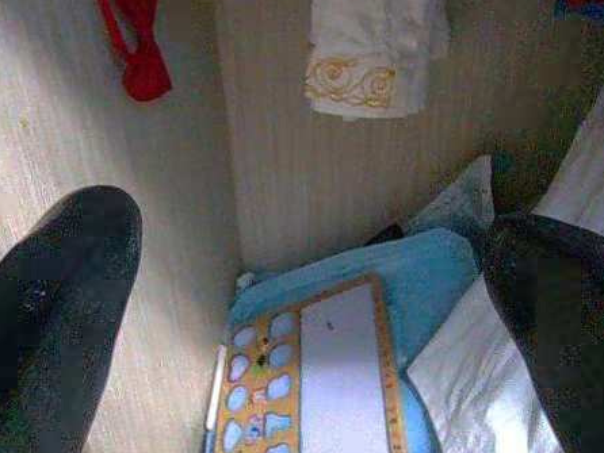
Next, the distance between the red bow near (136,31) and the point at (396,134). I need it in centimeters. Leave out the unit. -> 30.4
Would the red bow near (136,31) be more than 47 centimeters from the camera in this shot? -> no
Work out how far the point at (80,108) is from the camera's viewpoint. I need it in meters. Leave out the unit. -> 0.325
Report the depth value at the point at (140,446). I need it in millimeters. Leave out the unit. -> 460
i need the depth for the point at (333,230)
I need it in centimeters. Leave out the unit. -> 66.3
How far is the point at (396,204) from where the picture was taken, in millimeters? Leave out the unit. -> 629
